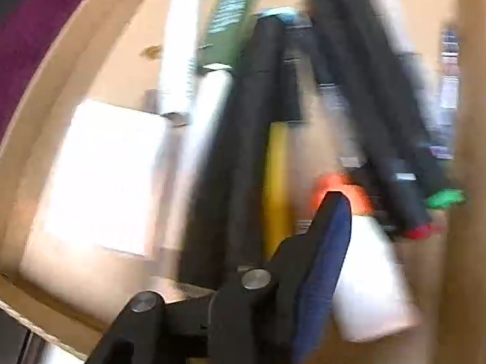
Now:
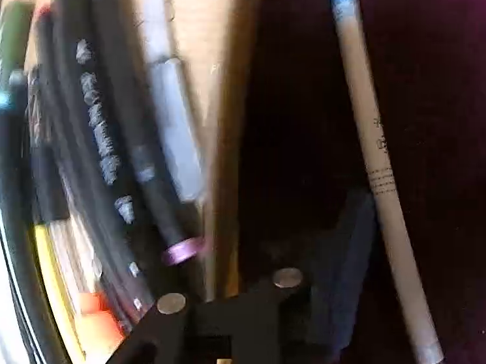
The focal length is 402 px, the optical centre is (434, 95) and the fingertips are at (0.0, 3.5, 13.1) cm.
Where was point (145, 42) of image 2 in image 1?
[395, 41]
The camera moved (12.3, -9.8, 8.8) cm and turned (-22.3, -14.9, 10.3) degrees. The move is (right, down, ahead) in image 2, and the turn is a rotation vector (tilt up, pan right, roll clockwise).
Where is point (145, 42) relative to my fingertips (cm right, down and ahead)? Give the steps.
Same point in image 1: (395, 41)
Lens distortion: too large to triangulate
Depth ≈ 11.7 cm
Right of the camera ≈ -10.5 cm
Down from the camera ≈ -1.9 cm
From the fingertips = (right, down, depth) − fingertips = (-10.5, -1.9, 11.7) − (0.0, 3.5, 13.1) = (-10.5, -5.4, -1.4) cm
Between the fingers? no
